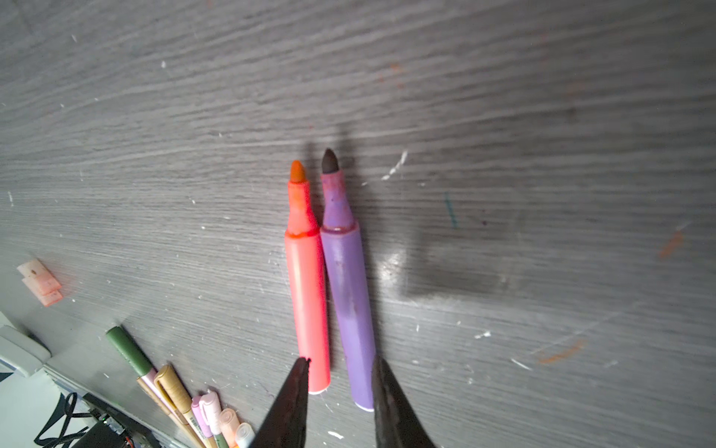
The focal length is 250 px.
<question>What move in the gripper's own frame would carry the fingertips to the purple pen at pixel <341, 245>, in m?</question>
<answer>Right by 0.001 metres, up by 0.041 metres and forward by 0.016 metres.</answer>
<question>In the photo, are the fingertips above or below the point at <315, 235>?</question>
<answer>Below.</answer>
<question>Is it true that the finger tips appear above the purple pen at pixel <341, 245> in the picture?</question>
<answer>No.</answer>
